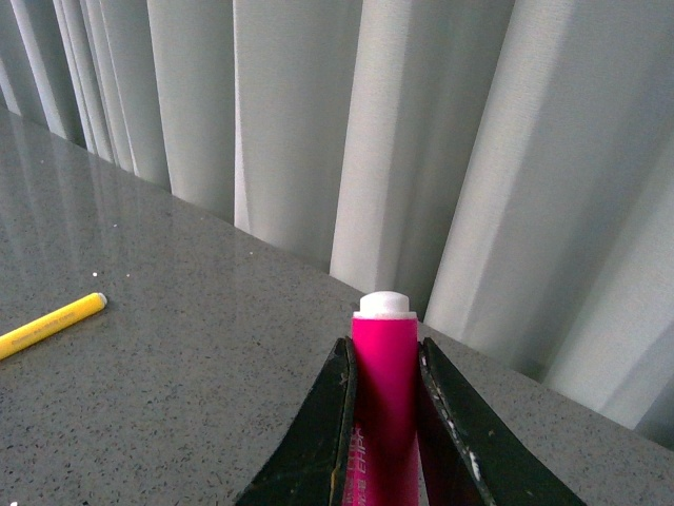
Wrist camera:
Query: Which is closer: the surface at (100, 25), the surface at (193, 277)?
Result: surface at (193, 277)
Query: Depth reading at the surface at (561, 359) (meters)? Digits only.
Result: 0.369
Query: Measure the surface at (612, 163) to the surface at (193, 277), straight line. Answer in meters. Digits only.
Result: 0.372
